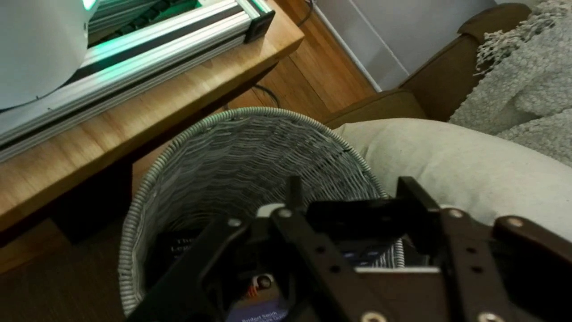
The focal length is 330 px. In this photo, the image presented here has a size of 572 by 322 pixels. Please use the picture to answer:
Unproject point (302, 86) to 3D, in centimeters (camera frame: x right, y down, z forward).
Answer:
(5.4, -29.3, 126.1)

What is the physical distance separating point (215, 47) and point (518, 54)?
0.69 m

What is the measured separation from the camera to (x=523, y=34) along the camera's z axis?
70.5cm

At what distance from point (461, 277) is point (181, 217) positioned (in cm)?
41.7

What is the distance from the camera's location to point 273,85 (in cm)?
120.7

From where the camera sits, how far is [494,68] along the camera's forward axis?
745mm

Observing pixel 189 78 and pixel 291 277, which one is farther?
pixel 189 78

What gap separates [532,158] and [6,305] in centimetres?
72.0

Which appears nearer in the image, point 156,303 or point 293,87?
point 156,303

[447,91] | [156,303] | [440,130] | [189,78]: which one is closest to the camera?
[156,303]

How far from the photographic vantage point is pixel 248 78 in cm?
37.7

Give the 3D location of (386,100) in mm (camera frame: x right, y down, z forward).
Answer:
(257, -160, 856)

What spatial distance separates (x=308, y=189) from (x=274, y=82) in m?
0.87

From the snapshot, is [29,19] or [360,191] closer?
[29,19]

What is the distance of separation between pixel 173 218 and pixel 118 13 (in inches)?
9.82

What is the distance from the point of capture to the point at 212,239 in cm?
10.7

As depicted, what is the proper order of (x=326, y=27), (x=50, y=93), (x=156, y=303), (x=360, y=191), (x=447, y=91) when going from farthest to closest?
(x=326, y=27), (x=447, y=91), (x=360, y=191), (x=50, y=93), (x=156, y=303)

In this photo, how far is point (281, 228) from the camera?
11.4cm

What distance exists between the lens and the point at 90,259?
41.6cm

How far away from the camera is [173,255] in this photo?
417 millimetres

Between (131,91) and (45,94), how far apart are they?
0.06 meters

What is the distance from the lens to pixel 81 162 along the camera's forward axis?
25.8 cm

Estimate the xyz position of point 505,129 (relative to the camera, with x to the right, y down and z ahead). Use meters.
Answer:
(0.508, -0.078, 0.769)
